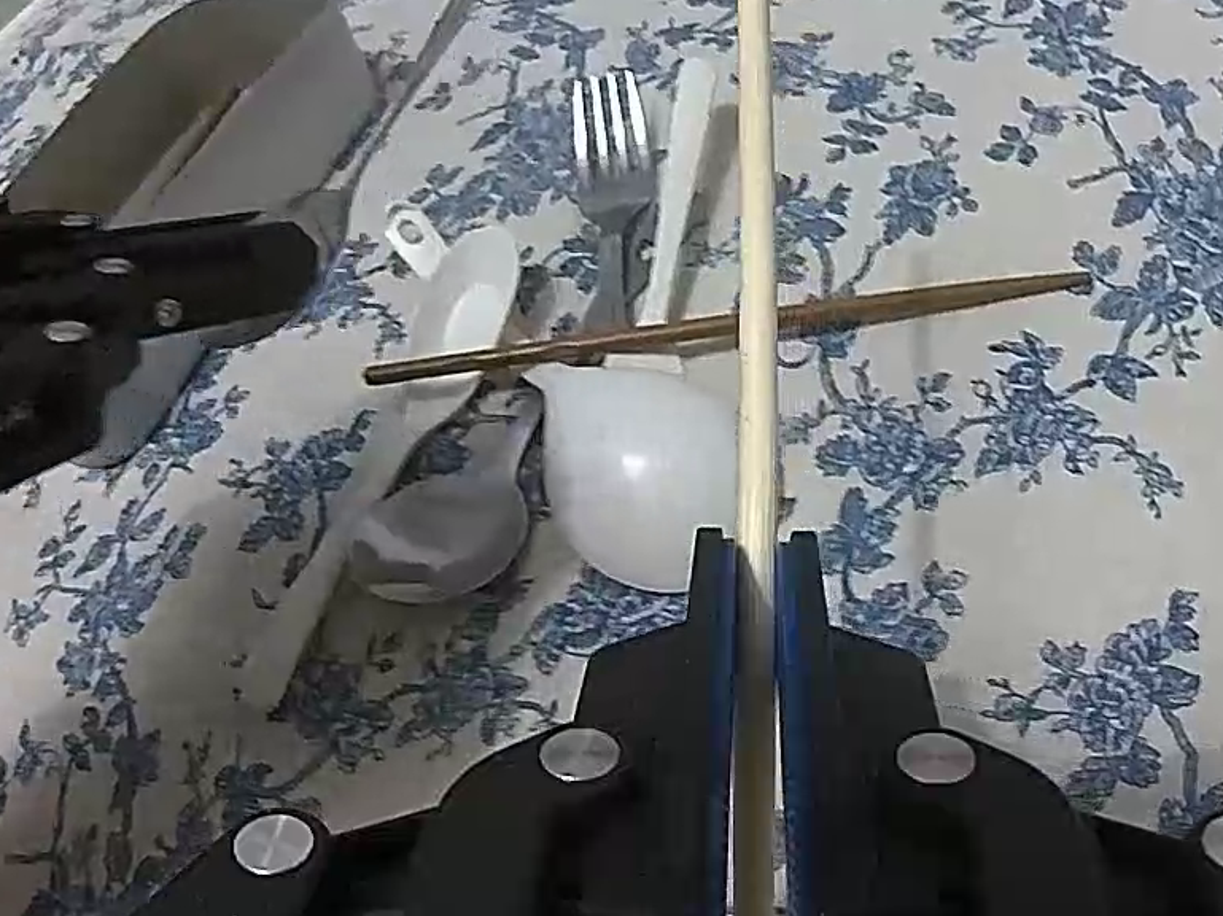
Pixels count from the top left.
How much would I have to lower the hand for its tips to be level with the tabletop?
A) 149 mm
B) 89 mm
B)
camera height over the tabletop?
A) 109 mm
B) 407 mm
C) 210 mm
C)
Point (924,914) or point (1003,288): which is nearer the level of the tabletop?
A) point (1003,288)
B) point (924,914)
A)
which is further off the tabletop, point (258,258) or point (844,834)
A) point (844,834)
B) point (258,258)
A)
